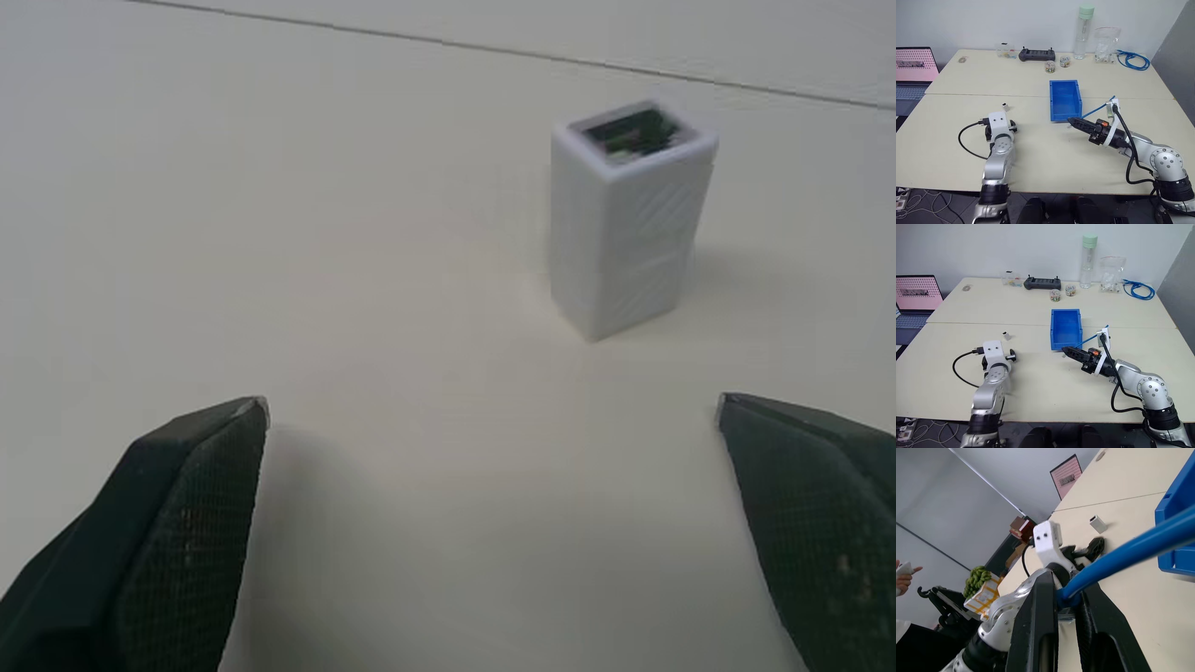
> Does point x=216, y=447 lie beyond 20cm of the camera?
nope
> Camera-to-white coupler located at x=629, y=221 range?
9.7cm
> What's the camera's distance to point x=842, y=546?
6.8cm
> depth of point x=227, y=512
8.1cm
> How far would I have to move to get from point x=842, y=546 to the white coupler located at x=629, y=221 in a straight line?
5.0cm
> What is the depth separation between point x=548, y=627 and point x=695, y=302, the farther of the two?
3.1cm
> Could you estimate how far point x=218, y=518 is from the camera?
7.8cm
